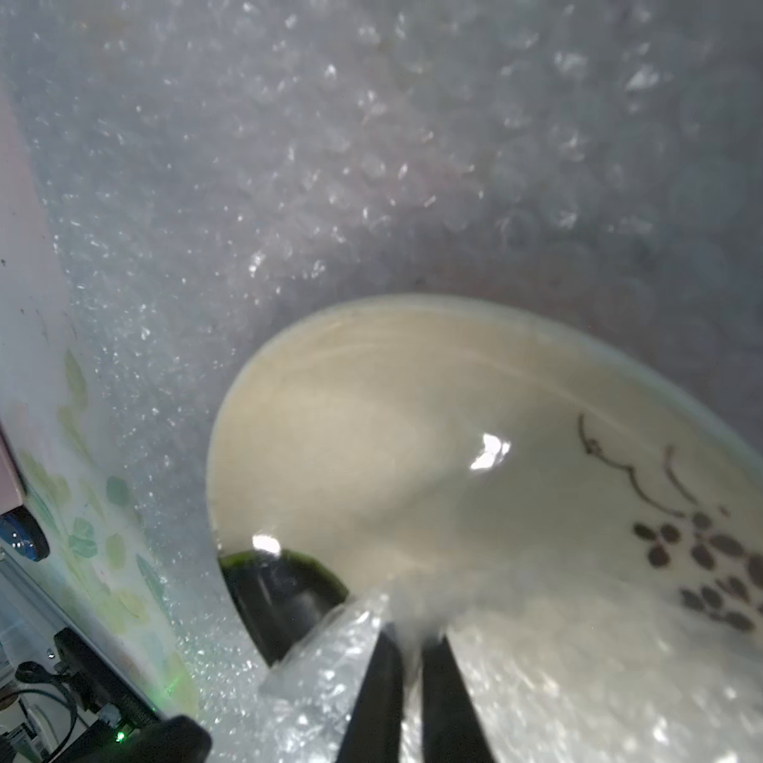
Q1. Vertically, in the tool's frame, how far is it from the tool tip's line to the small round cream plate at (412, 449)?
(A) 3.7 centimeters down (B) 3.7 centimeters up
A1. (B) 3.7 centimeters up

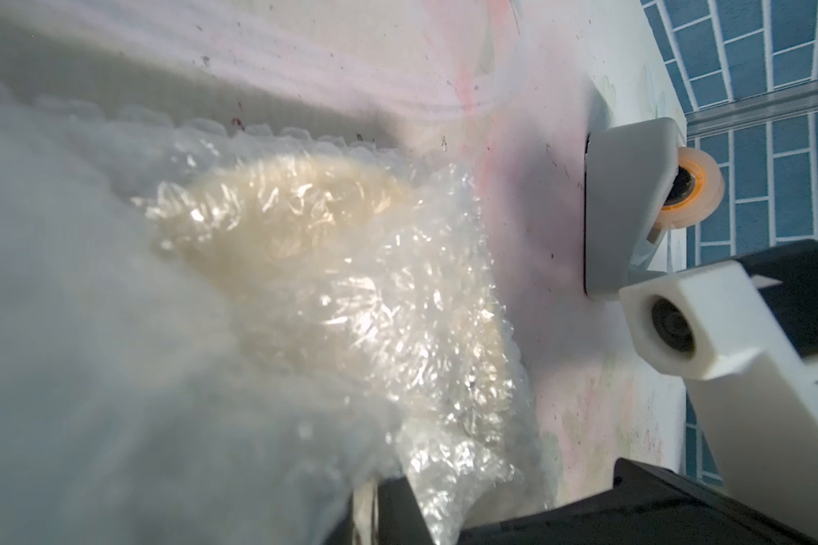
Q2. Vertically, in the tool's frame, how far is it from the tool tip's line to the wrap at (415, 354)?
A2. 1.1 centimeters up.

